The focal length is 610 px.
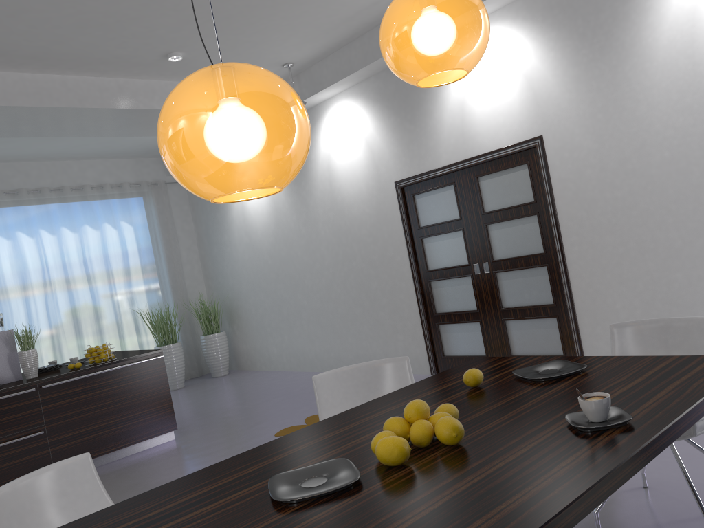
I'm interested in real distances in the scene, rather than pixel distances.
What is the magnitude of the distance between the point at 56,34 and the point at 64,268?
4436 millimetres

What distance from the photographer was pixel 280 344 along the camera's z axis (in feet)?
27.8

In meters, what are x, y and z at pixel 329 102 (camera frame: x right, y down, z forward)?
(-0.26, -1.85, 6.98)

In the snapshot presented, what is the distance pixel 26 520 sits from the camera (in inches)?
81.0

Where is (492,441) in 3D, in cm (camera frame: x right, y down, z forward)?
(38, 48, 164)

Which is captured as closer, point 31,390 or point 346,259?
point 31,390

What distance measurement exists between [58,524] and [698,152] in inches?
171

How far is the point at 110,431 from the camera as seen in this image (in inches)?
208

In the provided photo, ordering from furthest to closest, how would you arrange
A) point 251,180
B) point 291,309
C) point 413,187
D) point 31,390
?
point 291,309 → point 413,187 → point 31,390 → point 251,180

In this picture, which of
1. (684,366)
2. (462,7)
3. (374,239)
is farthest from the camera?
(374,239)

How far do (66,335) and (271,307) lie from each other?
111 inches

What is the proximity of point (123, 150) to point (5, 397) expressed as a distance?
479cm

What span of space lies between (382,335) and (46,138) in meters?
4.74

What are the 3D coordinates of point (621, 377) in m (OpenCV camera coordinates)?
(0.89, 0.38, 2.01)

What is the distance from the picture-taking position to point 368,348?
710 cm

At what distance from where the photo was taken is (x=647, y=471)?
121 inches

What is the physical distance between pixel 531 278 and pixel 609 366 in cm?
327

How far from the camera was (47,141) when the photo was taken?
7593 mm

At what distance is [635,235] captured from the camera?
462cm

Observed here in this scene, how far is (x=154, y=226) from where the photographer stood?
30.6 feet

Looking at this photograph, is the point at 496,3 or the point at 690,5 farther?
the point at 496,3

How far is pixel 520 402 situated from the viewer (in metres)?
1.95

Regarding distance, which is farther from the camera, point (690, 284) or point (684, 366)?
point (690, 284)
